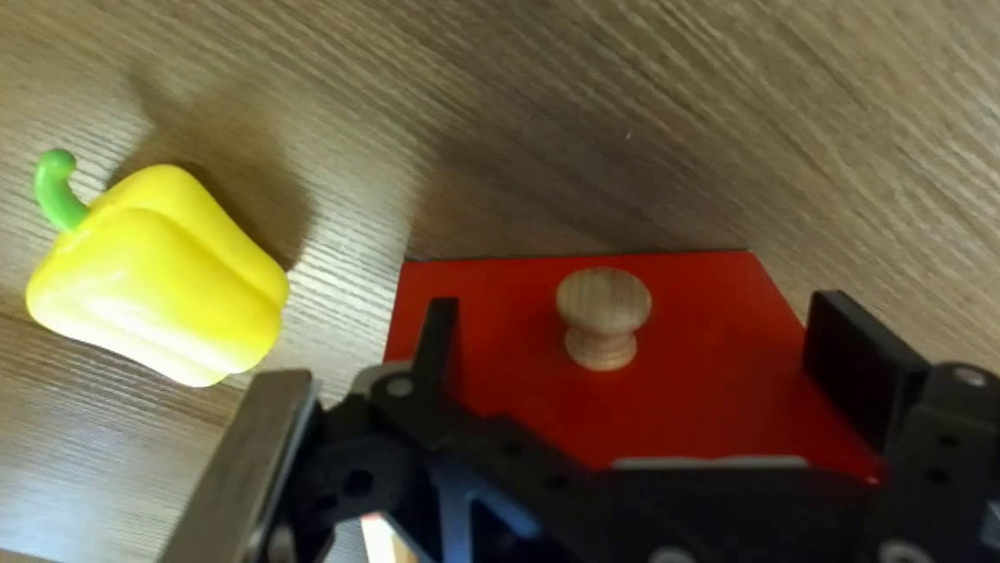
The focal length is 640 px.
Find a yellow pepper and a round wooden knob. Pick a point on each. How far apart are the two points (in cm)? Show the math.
Yellow pepper: at (157, 278), depth ≈ 16.5 cm
Round wooden knob: at (603, 304), depth ≈ 16.2 cm
Offset across the image ≈ 11.4 cm
Depth offset = 16.5 − 16.2 = 0.3 cm
Total distance = √(offset across the image² + depth offset²) = √(11.4² + 0.3²) = 11.4 cm
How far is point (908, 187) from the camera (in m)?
0.204
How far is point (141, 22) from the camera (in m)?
0.165
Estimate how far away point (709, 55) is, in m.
0.175
